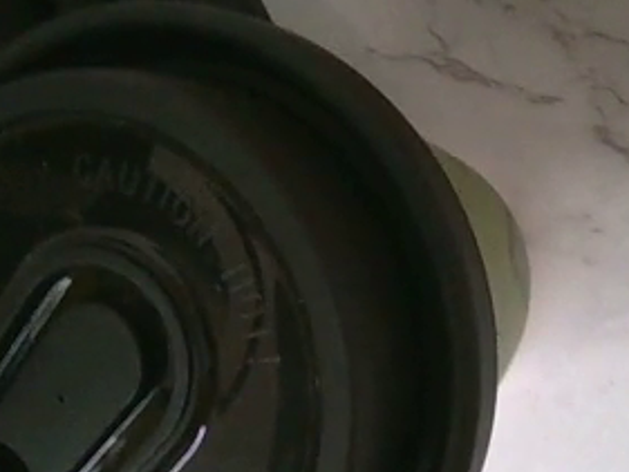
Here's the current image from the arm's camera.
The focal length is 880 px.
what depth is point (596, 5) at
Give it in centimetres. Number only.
19.3

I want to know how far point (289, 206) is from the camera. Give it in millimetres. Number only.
90

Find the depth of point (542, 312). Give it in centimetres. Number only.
20.1

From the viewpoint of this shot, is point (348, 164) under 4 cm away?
no

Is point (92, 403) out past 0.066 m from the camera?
yes

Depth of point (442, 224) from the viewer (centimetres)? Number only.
9.5

